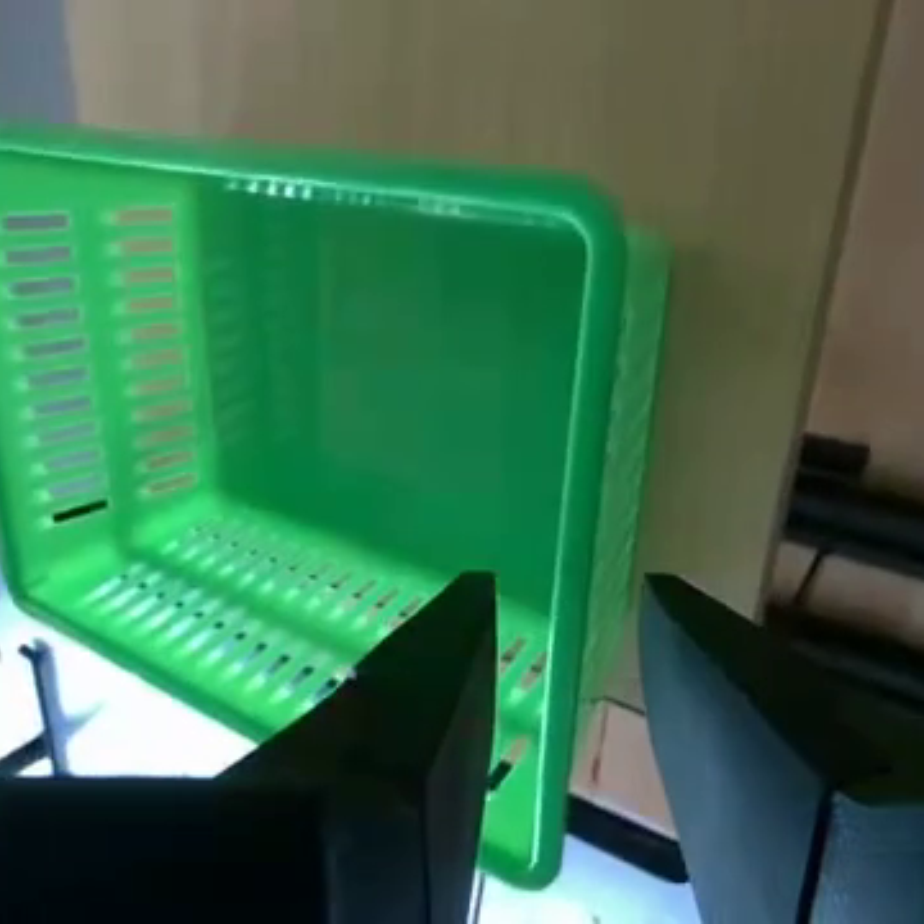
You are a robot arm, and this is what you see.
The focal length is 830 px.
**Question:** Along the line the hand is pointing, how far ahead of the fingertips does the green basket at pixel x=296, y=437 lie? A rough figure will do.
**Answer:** 4 in ahead.

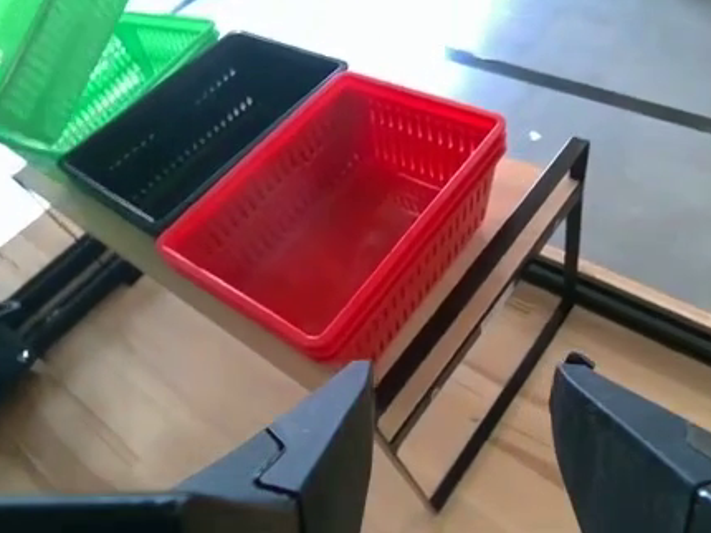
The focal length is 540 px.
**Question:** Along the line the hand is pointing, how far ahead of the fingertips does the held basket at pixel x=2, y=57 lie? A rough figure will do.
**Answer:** 11 in ahead.

